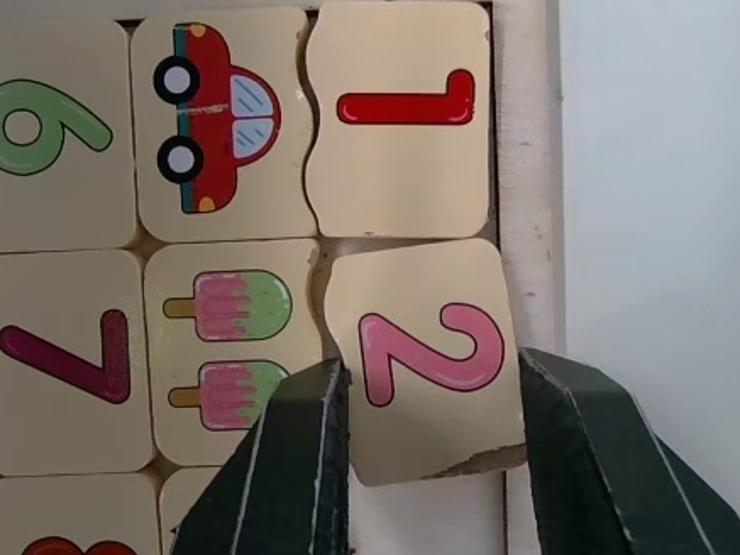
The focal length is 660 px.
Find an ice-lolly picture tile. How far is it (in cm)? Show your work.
Pixel: (224, 114)
Endpoints: (218, 12), (229, 239)
Apparent size = √((229 − 218)² + (239 − 12)²) = 227 px
True size ≈ 3.5 cm
Distance = focal length × true size / apparent size = 660 × 3.5 / 227 = 10.2 cm
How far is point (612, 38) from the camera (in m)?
0.10
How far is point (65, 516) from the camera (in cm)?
10.6
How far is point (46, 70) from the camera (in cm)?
10.3
